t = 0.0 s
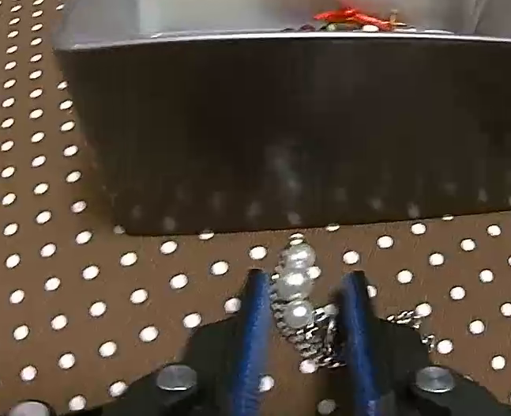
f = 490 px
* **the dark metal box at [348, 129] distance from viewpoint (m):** 0.107
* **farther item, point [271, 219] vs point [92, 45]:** point [271, 219]
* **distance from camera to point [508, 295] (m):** 0.128
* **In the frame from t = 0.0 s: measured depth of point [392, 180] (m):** 0.126
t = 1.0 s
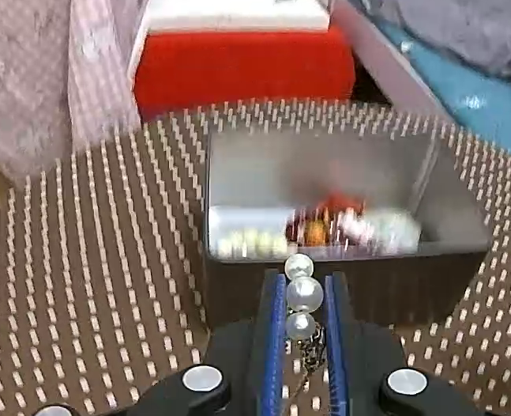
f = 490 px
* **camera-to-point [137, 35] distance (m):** 1.285
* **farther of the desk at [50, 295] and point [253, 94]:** point [253, 94]
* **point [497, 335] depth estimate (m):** 0.260
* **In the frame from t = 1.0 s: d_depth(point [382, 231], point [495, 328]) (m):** 0.051
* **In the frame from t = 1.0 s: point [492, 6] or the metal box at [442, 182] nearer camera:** metal box at [442, 182]
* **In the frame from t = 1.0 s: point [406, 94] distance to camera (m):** 1.218
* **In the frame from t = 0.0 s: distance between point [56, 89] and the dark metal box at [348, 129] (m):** 0.123
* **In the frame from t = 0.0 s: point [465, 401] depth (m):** 0.068
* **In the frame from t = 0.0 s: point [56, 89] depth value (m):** 0.175
